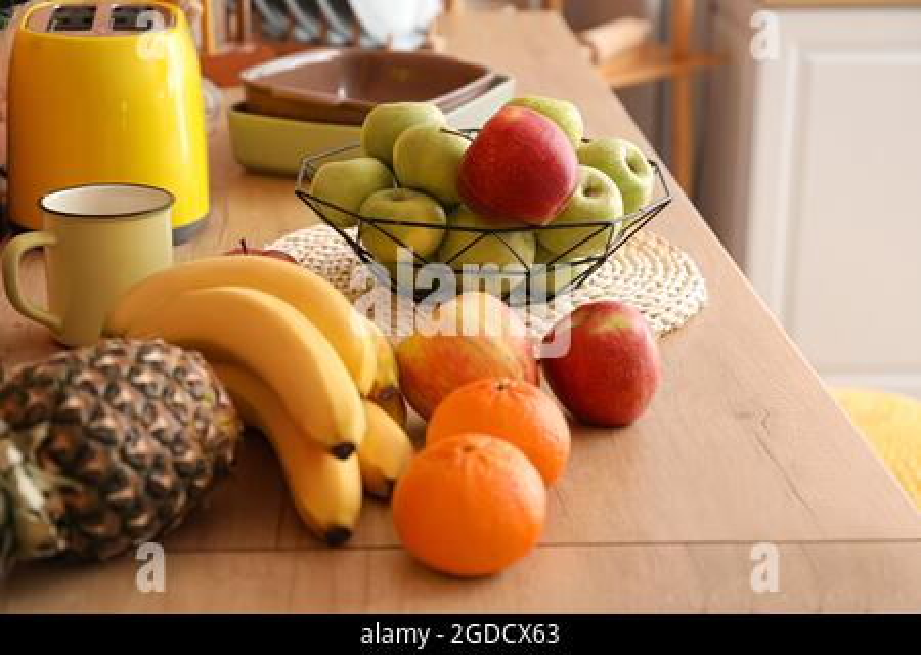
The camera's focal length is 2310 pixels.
1. What's the 3D distance the wire fruit basket located at <471, 236> to the yellow banana located at <271, 283>? I need it in cm.
23
2. Check which of the bunch of banana located at <287, 375> and the wire fruit basket is farther from the camera.
wire fruit basket
3. is the orange located at <469, 504> thinner than 6 cm across
no
4. From the camera's point of view, which is nearer: the yellow banana located at <271, 283> or the brown ceramic baking dish?
yellow banana
5. Estimate the camera's range to the woven round placemat. I need it in cm.
181
